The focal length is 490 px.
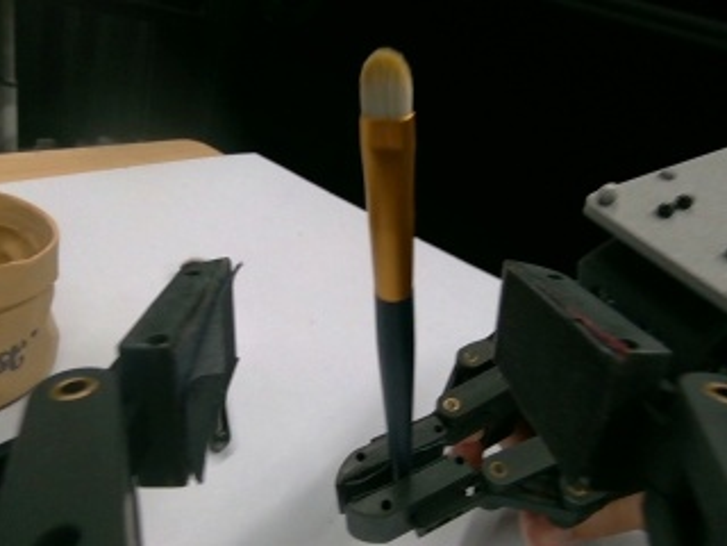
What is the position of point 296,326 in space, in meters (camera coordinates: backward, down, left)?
(-0.335, 0.036, 0.047)

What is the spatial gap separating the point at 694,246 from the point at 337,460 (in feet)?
0.594

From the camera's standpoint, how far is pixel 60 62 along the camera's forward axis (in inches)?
74.01

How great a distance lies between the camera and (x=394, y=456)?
137mm

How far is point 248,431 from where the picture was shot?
246 millimetres

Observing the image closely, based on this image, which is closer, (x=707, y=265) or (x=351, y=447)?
(x=707, y=265)

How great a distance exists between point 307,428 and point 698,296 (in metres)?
0.184

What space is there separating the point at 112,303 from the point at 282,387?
0.383 ft

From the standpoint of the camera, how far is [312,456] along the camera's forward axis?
0.247 m

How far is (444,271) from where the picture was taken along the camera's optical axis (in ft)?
1.636

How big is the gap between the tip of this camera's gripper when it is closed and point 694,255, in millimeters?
94

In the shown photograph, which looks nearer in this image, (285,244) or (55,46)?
(285,244)

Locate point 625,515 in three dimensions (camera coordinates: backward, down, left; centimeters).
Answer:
(-15.5, 7.3, -7.8)

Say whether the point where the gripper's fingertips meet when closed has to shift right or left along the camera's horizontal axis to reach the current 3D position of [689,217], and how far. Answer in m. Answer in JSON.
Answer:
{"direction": "right", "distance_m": 0.093}

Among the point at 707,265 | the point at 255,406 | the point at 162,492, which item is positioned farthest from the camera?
the point at 255,406

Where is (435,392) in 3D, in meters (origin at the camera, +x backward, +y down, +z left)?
(-0.326, 0.078, -0.045)

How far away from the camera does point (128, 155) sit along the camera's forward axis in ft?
1.738

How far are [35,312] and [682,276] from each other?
22.9cm

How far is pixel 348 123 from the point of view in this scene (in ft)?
4.319

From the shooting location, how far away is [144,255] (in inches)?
13.50

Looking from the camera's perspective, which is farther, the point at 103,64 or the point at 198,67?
the point at 103,64

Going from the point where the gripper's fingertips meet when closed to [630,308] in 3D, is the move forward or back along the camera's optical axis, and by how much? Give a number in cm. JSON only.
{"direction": "forward", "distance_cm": 4.7}

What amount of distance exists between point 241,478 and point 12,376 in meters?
0.109

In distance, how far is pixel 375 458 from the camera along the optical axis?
15.4 centimetres

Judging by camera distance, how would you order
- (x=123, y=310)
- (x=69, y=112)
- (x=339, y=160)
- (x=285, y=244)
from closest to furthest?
(x=123, y=310) < (x=285, y=244) < (x=339, y=160) < (x=69, y=112)

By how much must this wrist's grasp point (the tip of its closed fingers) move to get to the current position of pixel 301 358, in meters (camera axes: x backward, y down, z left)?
(-0.195, 0.046, 0.039)

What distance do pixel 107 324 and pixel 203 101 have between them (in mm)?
1308
